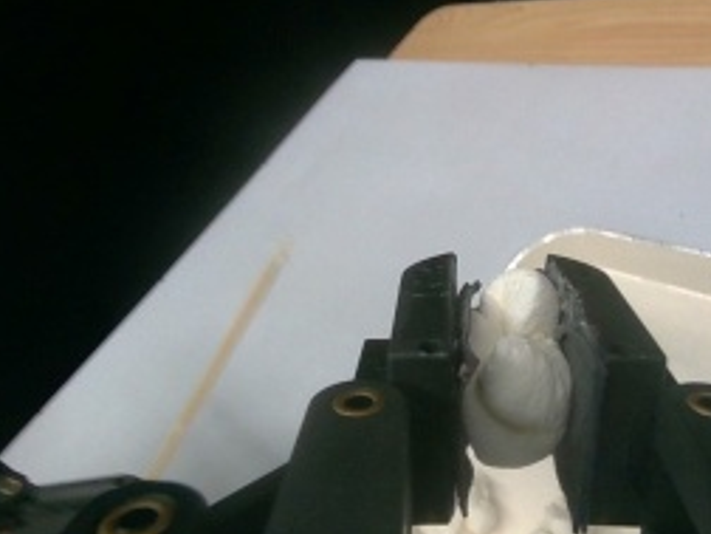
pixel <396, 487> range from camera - 6 cm.
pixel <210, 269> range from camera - 47 cm.
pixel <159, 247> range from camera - 97 cm.
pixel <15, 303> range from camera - 89 cm.
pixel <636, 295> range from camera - 24 cm.
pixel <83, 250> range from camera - 92 cm.
